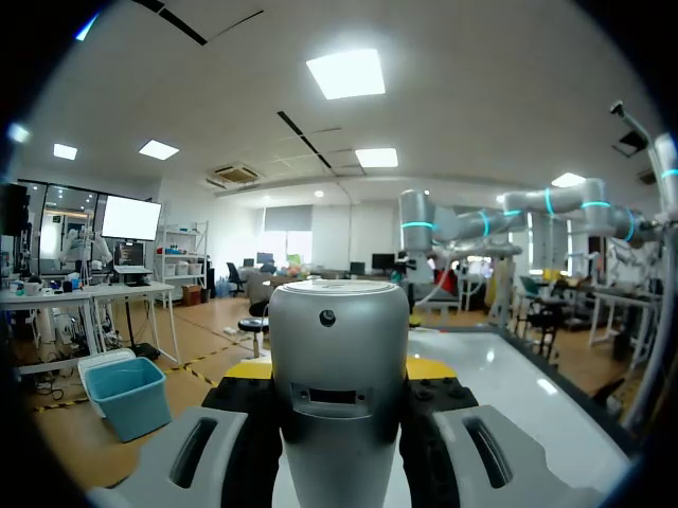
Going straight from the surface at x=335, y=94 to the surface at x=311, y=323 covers 2.33 metres.
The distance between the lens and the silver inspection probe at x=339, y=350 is 0.07 metres.
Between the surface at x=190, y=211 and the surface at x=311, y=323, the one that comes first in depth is the surface at x=311, y=323.
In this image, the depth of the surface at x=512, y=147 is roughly 2.14 metres.
